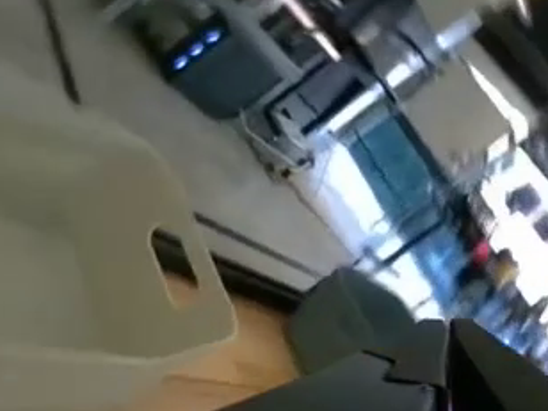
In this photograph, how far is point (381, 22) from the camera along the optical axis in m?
4.472

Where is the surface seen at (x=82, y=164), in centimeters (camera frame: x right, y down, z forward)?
(-10.5, -2.2, 35.6)

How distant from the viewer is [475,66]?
4852 mm

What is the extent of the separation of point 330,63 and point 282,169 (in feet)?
2.770

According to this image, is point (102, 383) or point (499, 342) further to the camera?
point (102, 383)

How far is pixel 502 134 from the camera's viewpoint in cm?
462.5

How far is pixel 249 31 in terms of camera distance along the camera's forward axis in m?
3.611

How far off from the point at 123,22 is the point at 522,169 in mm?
3076

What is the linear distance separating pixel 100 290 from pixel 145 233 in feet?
0.139

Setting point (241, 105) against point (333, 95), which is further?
point (333, 95)

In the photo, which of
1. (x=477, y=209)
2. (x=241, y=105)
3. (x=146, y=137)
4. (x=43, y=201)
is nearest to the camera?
(x=43, y=201)

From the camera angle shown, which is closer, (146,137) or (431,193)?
(146,137)

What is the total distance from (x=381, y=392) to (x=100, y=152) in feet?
1.017

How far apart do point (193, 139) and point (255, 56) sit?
69.6cm

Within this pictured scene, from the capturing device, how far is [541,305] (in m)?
4.037

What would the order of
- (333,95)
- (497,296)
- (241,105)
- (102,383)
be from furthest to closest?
1. (333,95)
2. (497,296)
3. (241,105)
4. (102,383)

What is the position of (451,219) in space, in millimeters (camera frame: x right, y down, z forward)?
(1489, 114, 4694)

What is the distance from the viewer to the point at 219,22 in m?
3.540

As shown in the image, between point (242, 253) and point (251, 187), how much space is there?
797mm

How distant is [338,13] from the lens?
4.272 metres

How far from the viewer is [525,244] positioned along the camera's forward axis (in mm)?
4270

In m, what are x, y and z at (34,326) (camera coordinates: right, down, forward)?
(-0.120, 0.063, 0.322)

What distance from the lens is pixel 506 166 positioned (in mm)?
4564
